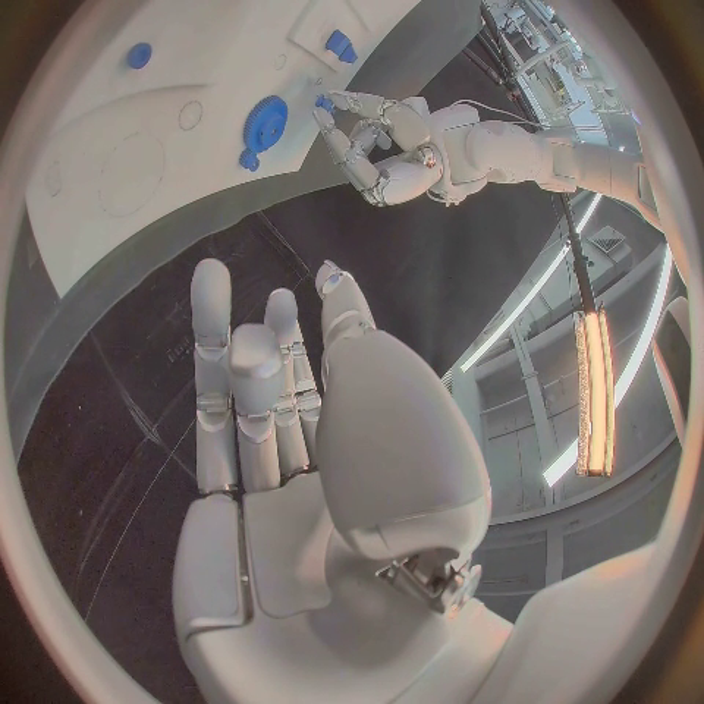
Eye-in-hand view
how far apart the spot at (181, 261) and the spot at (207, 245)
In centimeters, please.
12.7
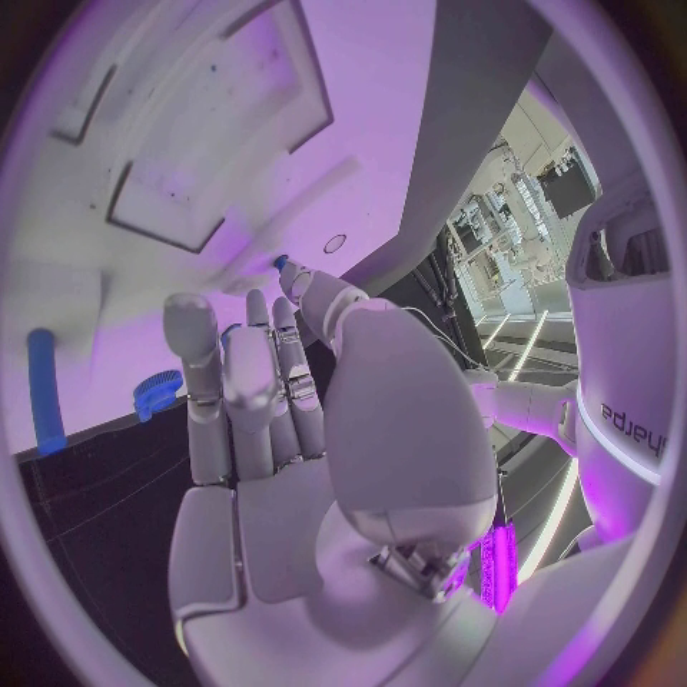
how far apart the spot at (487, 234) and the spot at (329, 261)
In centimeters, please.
417.8
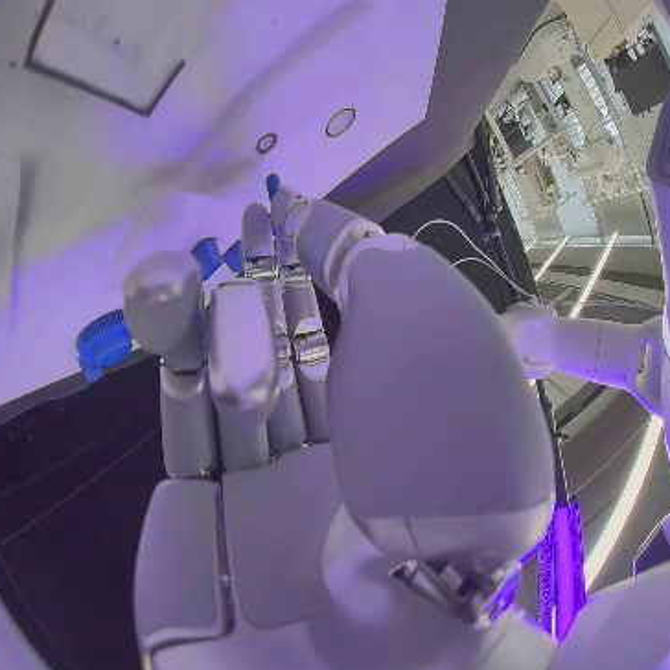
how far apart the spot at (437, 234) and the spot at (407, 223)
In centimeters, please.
8.6
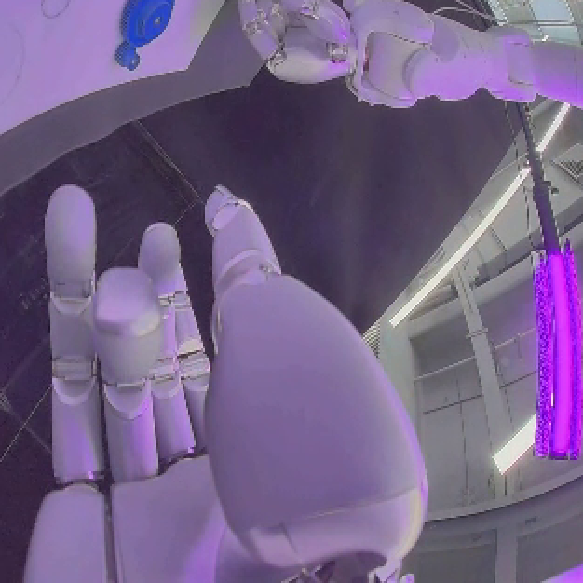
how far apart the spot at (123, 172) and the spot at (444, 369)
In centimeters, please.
312.0
